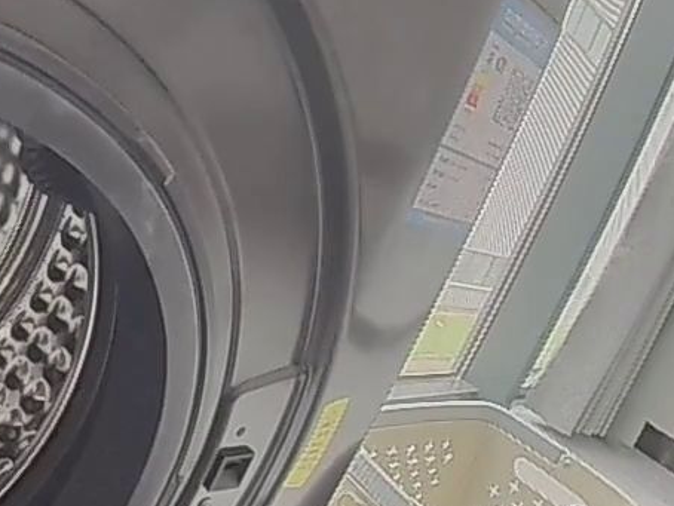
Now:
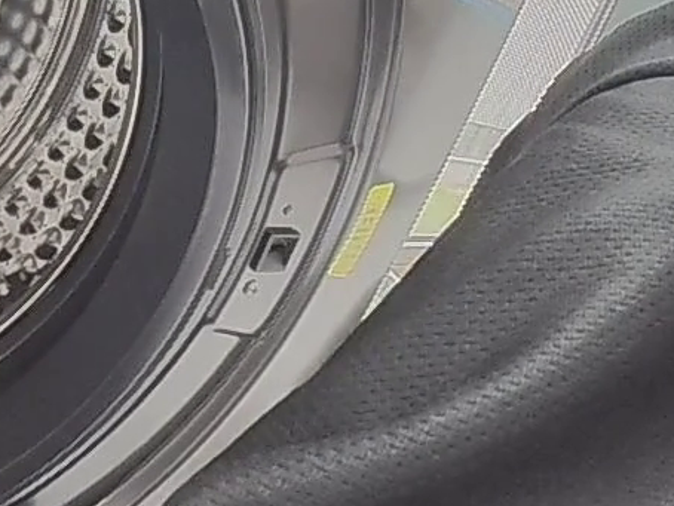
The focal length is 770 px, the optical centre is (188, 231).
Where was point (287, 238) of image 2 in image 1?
[241, 456]
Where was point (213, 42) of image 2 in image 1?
[161, 290]
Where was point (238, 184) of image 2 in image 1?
[189, 417]
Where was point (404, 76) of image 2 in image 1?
[356, 299]
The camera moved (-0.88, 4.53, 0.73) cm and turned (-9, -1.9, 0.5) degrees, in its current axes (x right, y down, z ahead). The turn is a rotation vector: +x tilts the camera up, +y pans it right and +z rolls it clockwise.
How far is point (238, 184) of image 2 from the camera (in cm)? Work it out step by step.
In image 1: (189, 417)
Lens distortion: small
With the camera's turn undone = (189, 417) rotated by (9, 1.9, -0.5) degrees = (215, 293)
Disparity in y = 293 − 184 = 109 px
Pixels from centre = 293 − 231 = 62 px
Depth = (focal length × move down − pixels from centre × move ahead) ÷ disparity = (770 × 4.53 − 62 × 0.73) ÷ 109 = (3488.1 − 45.26) ÷ 109 = 3442.84 ÷ 109 = 31.6 cm
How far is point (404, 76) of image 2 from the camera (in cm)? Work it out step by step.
In image 1: (356, 299)
Lens distortion: too large to triangulate
Estimated depth ≈ 33.3 cm
